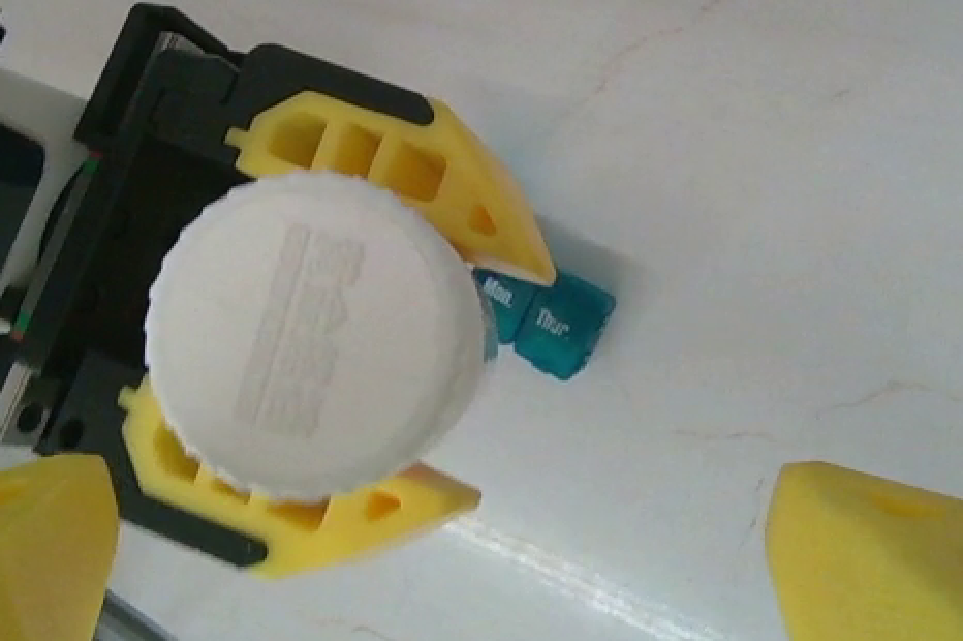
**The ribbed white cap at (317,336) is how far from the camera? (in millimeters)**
98

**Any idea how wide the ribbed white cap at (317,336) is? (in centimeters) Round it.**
4

